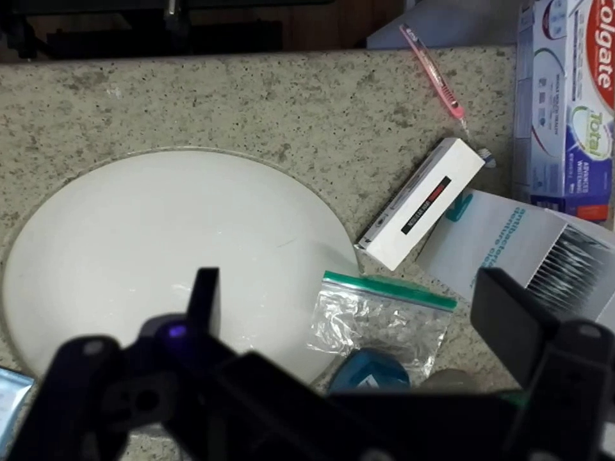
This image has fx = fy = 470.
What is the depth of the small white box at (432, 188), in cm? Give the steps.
True span ≈ 15.7 cm
Edges: (374, 258), (468, 146)
Span in pixels = √((468 − 374)² + (258 − 146)²) = 146 px
Distance = focal length × true span ÷ span in pixels = 470 × 15.7 ÷ 146 = 50.5 cm
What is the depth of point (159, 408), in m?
0.12
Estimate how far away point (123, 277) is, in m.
0.54
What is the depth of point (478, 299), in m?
0.16
